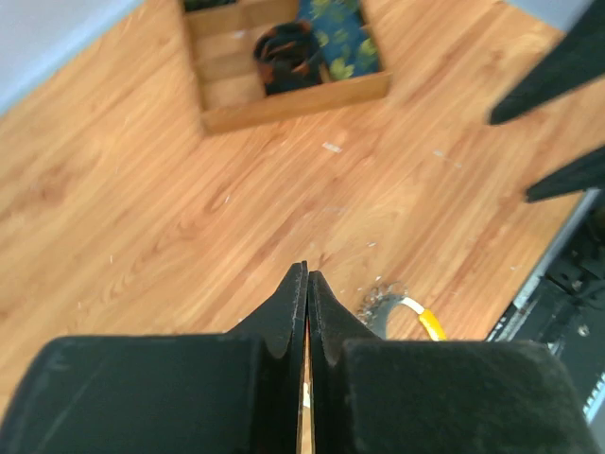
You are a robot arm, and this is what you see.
Prompt: Relative to the camera, is the point at column 453, row 153 nearer than the point at column 576, row 314?
Response: No

Prompt: Any idea how far the point at column 453, row 153 is from the point at column 260, row 195?
Response: About 0.266 m

Prompt: Find the distance between the point at column 214, row 312 and the camera.
Response: About 0.442 m

Prompt: What is the true 3D distance from the point at column 576, row 314 to the point at column 363, row 24?
Response: About 0.464 m

